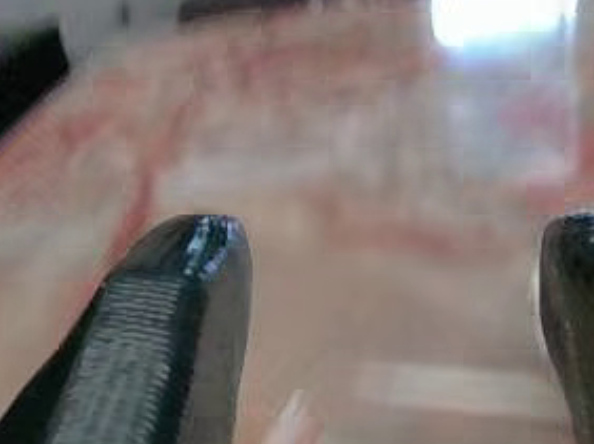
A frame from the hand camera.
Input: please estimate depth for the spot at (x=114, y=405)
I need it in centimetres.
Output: approx. 6.4 cm
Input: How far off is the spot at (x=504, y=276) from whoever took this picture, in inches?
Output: approx. 13.1 in
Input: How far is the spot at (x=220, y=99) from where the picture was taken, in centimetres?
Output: approx. 62.5 cm
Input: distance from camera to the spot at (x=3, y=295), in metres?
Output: approx. 0.410 m
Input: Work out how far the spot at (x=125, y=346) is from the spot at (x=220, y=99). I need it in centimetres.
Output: approx. 56.7 cm
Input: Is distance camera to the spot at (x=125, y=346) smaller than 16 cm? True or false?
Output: true
